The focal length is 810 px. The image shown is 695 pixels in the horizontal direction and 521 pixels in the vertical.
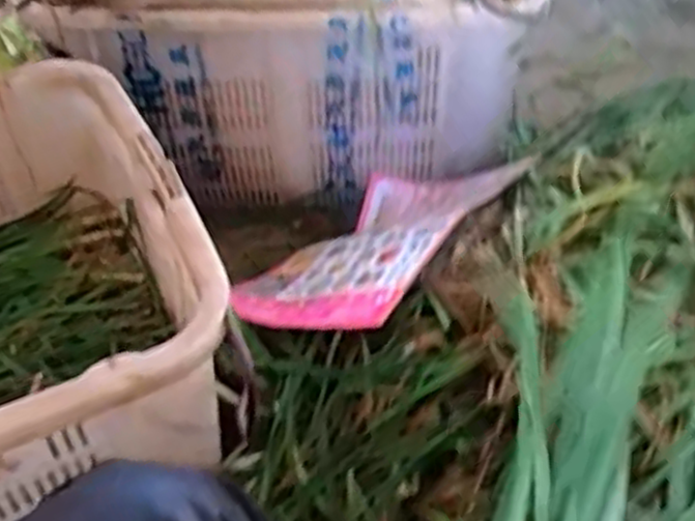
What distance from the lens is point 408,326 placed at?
831 millimetres

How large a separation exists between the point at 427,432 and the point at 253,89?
20.10 inches

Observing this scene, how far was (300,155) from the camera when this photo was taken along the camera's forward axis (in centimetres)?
114.1

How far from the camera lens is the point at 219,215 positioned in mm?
1240

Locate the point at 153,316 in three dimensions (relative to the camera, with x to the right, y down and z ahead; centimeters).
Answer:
(-21.5, 6.2, 92.1)

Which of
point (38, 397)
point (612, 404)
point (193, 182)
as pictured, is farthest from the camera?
point (193, 182)

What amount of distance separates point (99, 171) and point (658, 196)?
0.660 meters

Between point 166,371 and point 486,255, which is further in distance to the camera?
point 486,255

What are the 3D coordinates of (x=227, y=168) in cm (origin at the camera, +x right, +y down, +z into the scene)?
(-16.8, -13.0, 115.2)

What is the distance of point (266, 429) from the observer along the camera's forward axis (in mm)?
830

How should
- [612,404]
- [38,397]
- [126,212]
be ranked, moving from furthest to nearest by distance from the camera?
[126,212]
[38,397]
[612,404]

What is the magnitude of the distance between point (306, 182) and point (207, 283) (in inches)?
20.47

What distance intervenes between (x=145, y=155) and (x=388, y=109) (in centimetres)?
40.2

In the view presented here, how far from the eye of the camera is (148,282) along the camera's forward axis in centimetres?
93.9

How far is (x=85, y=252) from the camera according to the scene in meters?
0.942

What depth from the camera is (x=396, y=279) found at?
0.830 metres

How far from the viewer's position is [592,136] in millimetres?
1075

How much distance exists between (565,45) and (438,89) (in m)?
0.601

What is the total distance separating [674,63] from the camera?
150.0 cm

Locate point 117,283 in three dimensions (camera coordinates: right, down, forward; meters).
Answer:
(-0.256, 0.025, 0.925)

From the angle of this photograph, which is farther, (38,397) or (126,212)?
(126,212)

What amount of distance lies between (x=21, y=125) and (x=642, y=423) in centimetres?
72.1
